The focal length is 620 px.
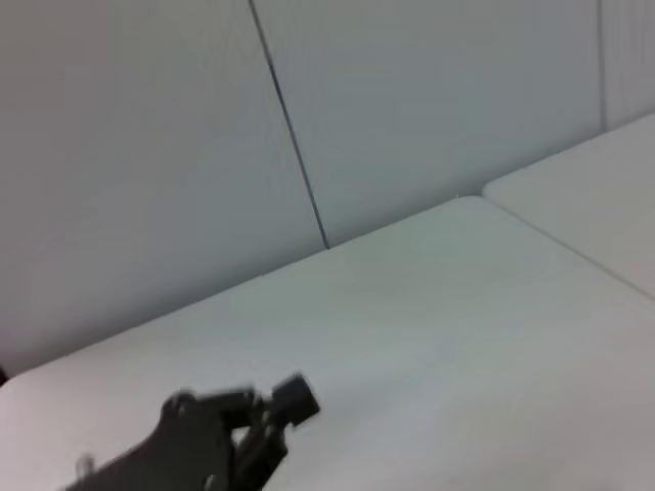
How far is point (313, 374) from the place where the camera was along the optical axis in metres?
0.555

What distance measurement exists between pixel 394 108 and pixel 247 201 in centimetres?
19.5

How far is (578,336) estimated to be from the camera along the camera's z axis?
1.686ft

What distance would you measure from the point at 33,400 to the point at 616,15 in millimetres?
768

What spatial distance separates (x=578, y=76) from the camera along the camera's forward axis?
2.470 ft

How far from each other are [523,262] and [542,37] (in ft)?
0.906

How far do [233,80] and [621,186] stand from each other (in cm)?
43.2

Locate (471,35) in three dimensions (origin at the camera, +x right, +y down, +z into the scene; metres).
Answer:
(0.151, -0.232, 0.684)

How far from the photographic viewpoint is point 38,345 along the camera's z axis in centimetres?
69.3

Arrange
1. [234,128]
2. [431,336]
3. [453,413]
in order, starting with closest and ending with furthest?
[453,413] → [431,336] → [234,128]

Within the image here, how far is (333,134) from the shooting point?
2.254 feet

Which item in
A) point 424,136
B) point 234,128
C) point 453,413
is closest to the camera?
point 453,413

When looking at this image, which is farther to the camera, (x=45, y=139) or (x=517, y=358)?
(x=45, y=139)

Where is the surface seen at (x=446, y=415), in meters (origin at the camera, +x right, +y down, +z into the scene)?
(0.087, 0.130, 0.477)

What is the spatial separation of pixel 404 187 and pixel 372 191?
0.042 meters

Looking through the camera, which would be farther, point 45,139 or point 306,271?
point 306,271

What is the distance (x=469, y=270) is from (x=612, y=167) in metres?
0.240

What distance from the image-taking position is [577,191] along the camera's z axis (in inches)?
27.58

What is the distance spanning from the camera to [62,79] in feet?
1.894

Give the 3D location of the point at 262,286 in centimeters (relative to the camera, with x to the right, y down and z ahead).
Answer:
(-8.0, 4.5, 70.3)

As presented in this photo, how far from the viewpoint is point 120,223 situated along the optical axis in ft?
2.163

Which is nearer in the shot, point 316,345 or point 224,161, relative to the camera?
point 316,345

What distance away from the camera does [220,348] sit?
624 mm
